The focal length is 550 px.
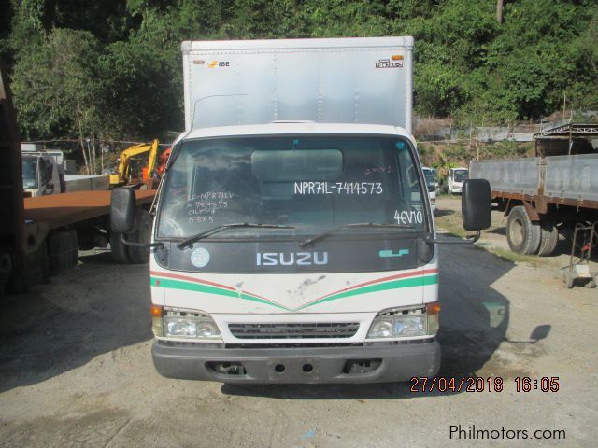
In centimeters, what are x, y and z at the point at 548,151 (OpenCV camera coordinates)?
(586, -170, 1280)

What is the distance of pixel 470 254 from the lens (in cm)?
1117

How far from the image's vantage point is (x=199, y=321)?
376 cm

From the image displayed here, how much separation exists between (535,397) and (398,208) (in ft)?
6.63

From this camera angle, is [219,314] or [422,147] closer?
[219,314]

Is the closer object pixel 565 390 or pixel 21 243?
pixel 565 390

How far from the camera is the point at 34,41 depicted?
2994 centimetres

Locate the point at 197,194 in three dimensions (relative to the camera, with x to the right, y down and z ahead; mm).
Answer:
(-740, -215, 3988)

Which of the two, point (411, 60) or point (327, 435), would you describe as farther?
point (411, 60)

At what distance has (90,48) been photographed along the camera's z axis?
2538cm

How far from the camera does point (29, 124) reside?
26422 mm

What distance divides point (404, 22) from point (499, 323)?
3212cm

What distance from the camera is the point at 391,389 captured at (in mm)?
4477

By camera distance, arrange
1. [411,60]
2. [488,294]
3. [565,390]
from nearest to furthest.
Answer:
[565,390]
[411,60]
[488,294]

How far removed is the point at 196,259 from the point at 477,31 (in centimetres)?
3504

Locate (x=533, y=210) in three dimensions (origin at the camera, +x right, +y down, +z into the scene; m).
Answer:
(4.57, -0.26, 10.66)

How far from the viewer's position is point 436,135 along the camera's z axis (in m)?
32.2

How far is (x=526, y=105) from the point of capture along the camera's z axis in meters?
32.6

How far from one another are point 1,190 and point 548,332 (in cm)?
611

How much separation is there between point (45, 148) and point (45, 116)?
1597 millimetres

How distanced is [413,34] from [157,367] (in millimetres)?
34453

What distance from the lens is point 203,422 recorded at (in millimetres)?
3984

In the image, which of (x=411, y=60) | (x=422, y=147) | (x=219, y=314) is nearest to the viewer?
(x=219, y=314)
